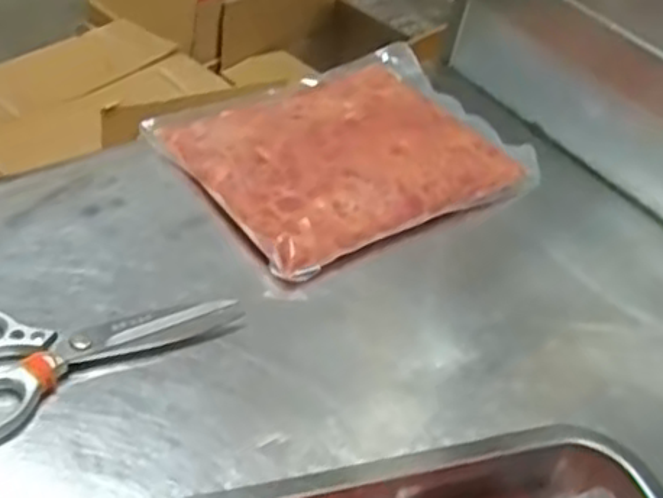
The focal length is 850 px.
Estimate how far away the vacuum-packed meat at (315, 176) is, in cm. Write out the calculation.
Edges: (140, 125), (538, 173)
Actual span ≈ 32.4 cm
Span in pixels = √((538 - 140)² + (173 - 125)²) = 401 px
Distance = focal length × actual span / span in pixels = 850 × 32.4 / 401 = 68.7 cm
